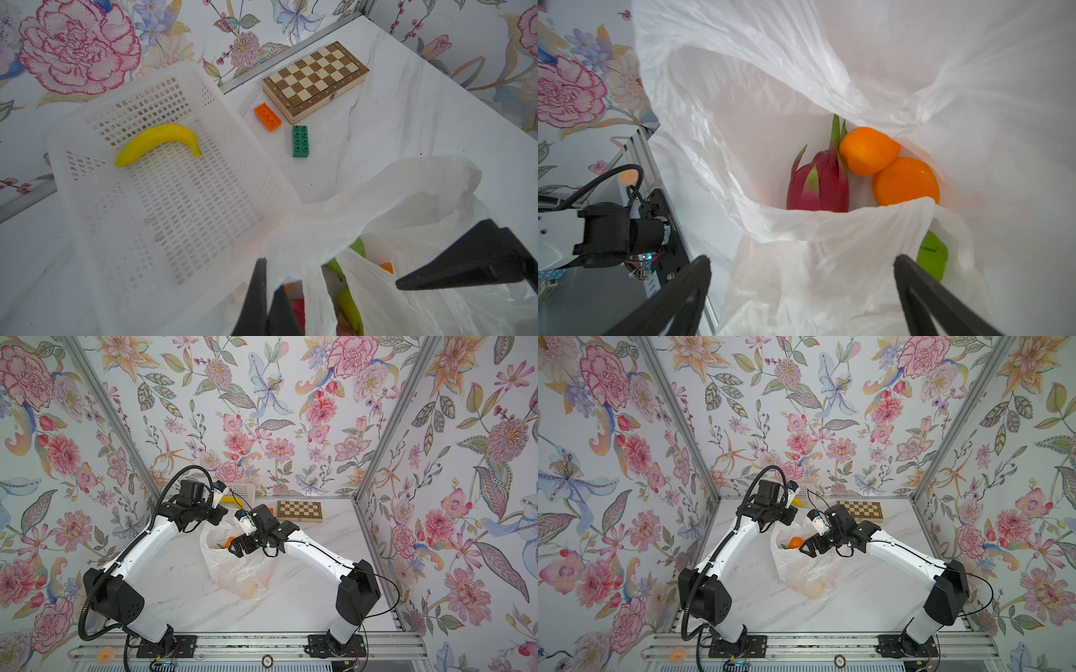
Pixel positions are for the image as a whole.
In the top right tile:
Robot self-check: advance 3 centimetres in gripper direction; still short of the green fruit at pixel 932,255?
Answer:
Yes
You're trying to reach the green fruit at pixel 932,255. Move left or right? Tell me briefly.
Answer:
That's right.
